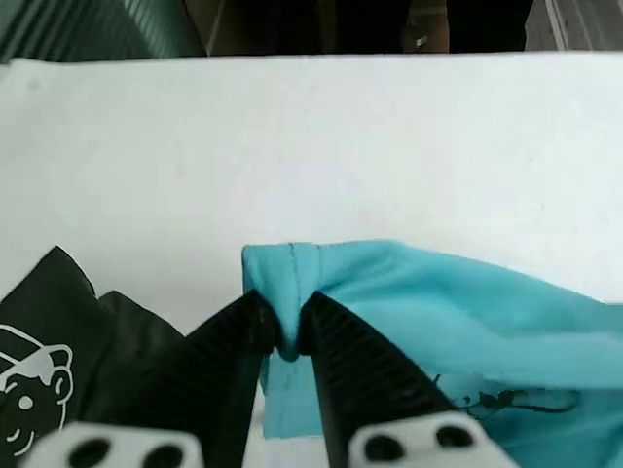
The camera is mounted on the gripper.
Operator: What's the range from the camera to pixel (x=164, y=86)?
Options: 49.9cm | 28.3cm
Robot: 49.9cm
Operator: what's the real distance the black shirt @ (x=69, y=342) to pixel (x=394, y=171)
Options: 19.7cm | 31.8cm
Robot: 31.8cm
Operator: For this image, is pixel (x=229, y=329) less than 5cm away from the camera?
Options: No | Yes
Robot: No
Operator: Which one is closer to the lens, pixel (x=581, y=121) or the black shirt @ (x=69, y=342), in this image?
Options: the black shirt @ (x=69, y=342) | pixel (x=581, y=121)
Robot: the black shirt @ (x=69, y=342)
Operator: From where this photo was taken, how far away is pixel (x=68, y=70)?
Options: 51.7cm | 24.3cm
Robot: 51.7cm
